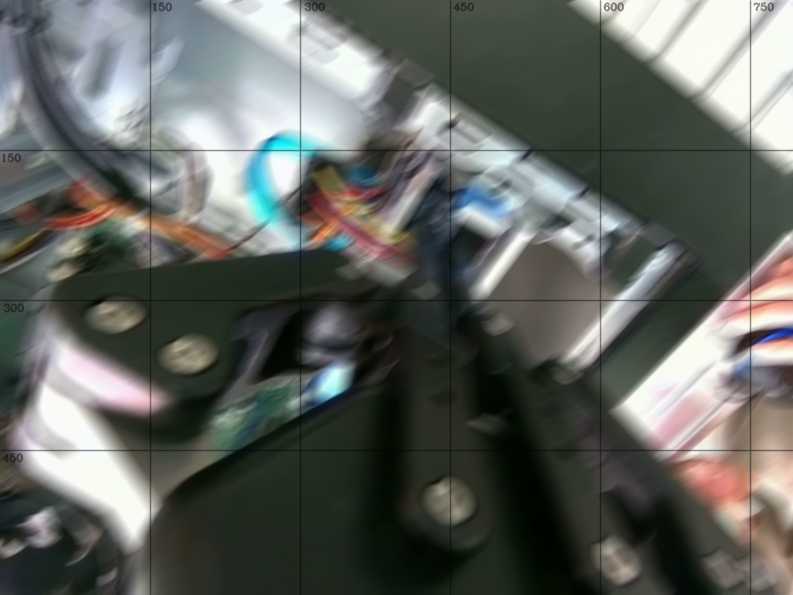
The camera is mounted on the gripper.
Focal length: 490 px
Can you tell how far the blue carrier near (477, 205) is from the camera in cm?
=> 15.6
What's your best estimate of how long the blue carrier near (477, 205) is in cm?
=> 1.6
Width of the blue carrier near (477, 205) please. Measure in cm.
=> 1.0
